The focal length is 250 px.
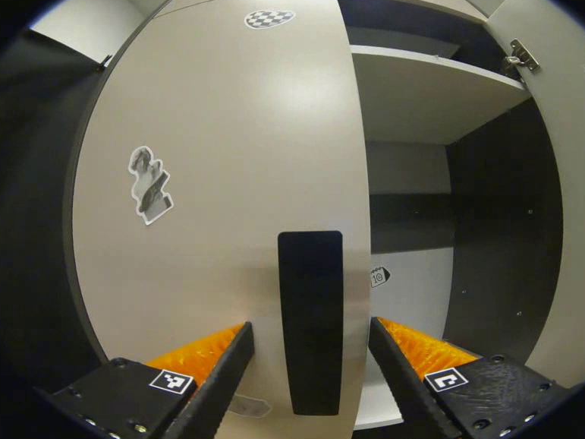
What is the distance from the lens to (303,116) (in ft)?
0.46

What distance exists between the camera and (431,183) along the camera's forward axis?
441mm

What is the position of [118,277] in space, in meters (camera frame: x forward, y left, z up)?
(0.145, 0.133, -0.050)

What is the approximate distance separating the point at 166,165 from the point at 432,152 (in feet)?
1.63

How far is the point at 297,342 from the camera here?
0.11 metres

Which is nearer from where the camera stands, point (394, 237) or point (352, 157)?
point (352, 157)

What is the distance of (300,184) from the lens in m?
0.14

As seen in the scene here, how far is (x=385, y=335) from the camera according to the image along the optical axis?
11.4 centimetres

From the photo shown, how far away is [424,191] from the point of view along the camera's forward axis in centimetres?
44.2

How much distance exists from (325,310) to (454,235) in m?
0.45

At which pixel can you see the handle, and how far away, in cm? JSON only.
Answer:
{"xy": [310, 320], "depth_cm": 10.6}

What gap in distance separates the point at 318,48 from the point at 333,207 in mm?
141

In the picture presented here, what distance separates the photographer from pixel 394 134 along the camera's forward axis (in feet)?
1.23

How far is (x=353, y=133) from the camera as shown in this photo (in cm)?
13.7

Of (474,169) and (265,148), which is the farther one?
(474,169)

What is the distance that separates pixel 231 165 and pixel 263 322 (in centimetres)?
11.1

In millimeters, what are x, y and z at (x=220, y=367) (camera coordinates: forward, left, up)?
(89, 35, -77)

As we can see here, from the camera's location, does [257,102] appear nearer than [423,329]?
Yes
